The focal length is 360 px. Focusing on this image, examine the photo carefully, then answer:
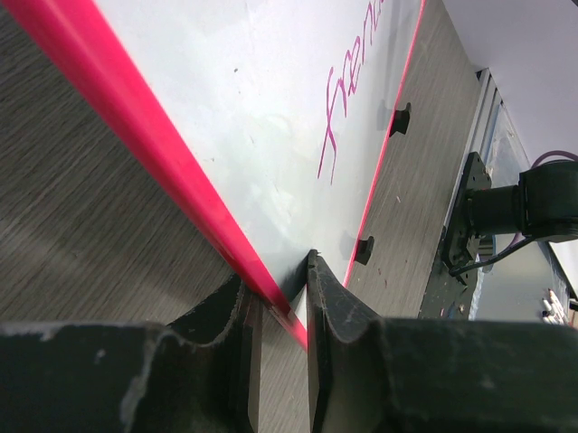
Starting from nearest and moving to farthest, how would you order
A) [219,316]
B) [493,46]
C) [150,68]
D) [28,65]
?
[150,68], [219,316], [28,65], [493,46]

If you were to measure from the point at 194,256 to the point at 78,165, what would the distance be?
0.079 metres

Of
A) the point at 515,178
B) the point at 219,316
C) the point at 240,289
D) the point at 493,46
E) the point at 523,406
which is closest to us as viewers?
the point at 523,406

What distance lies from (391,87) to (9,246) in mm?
257

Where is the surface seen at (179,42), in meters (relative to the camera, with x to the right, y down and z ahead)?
(-0.019, -0.030, 0.062)

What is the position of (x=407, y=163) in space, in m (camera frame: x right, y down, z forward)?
(0.133, -0.060, 0.398)

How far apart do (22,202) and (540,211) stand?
1.523 ft

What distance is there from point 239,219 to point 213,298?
2.3 cm

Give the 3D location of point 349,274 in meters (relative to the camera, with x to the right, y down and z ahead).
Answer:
(0.050, 0.047, 0.290)

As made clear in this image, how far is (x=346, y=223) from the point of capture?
0.727ft

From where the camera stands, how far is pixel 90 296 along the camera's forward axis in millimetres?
176

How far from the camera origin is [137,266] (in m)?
0.193

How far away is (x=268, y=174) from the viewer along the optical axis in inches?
3.96

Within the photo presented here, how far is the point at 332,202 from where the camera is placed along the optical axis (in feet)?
0.576

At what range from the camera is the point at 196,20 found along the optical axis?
65 mm

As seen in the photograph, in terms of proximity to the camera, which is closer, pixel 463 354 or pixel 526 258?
pixel 463 354

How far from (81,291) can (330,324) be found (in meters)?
0.147

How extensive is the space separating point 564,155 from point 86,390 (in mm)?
853

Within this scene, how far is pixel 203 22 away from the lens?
67mm

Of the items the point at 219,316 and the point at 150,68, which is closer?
the point at 150,68

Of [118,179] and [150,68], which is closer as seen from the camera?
[150,68]

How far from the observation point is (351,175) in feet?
0.674

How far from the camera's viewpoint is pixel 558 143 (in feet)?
2.151
